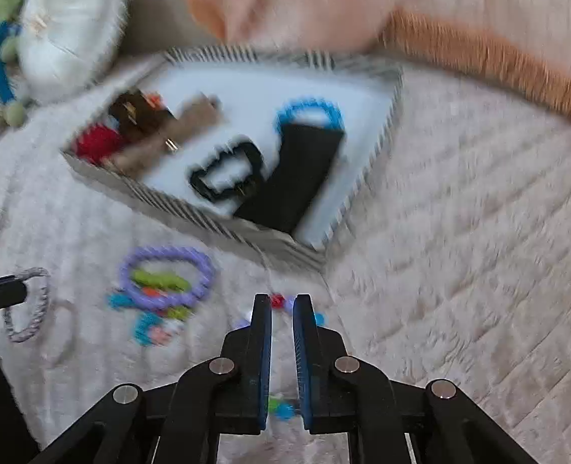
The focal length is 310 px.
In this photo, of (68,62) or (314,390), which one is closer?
(314,390)

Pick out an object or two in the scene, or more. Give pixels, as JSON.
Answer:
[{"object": "multicoloured beads", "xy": [278, 300]}]

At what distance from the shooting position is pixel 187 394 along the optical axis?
6.6 cm

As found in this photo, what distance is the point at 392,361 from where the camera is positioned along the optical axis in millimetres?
168

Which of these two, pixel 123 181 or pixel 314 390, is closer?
pixel 314 390

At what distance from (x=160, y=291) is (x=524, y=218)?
0.965 ft

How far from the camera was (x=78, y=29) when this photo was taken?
0.371m

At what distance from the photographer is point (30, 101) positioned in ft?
1.736

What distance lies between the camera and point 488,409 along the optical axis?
0.449 ft

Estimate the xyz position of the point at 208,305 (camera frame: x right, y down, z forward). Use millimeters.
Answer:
(-52, 50, 204)

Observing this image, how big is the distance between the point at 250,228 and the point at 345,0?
1.022 feet

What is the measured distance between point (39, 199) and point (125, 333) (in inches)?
10.12

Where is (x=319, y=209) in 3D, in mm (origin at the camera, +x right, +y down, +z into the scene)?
(26, -17, 235)

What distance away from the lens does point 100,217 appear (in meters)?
0.268

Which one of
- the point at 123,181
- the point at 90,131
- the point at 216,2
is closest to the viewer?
the point at 123,181

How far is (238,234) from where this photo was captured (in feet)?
0.712

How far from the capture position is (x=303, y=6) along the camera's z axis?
0.336 m

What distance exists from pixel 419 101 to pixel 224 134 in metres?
0.215
